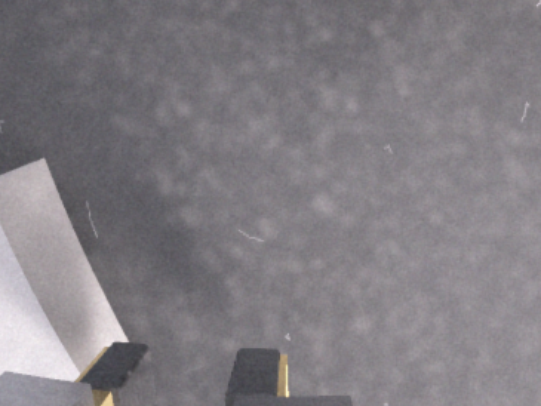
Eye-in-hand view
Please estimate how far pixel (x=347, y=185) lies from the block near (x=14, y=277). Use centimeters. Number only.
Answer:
7.9
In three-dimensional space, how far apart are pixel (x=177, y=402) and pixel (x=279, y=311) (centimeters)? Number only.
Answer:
5.2
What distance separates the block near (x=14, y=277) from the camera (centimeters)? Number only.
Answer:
9.5
